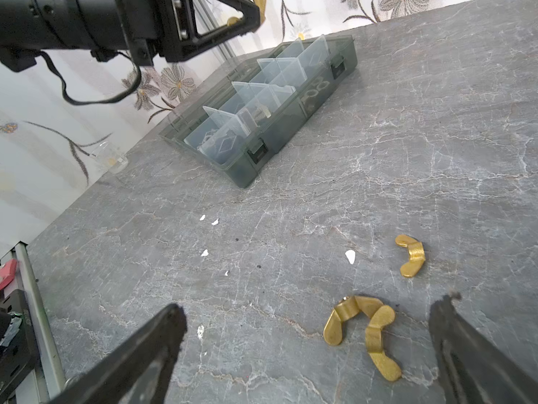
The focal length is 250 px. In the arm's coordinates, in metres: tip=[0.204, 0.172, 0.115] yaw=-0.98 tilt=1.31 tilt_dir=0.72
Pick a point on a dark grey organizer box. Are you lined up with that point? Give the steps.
Dark grey organizer box: pixel (286, 134)
Where the gripper would land if lowered straight down: (368, 378)
Offset right in the image ≈ -0.066 m
Offset up in the image ≈ 0.278 m
Image right, in the arm's axes = (cos(yaw), sin(yaw)) = (cos(-0.98), sin(-0.98)) = (0.557, -0.830)
Image up, in the arm's axes = (-sin(yaw), cos(yaw)) = (0.830, 0.557)
Move = offset right × image right + offset up × image up = -0.066 × (0.557, -0.830) + 0.278 × (0.830, 0.557) = (0.194, 0.210) m
New position = tip + move = (0.204, 0.172) + (0.194, 0.210) = (0.398, 0.382) m
Distance to move = √(0.194² + 0.210²) = 0.286 m
Lined up (within 0.02 m)? 0.286 ≥ 0.02, so no
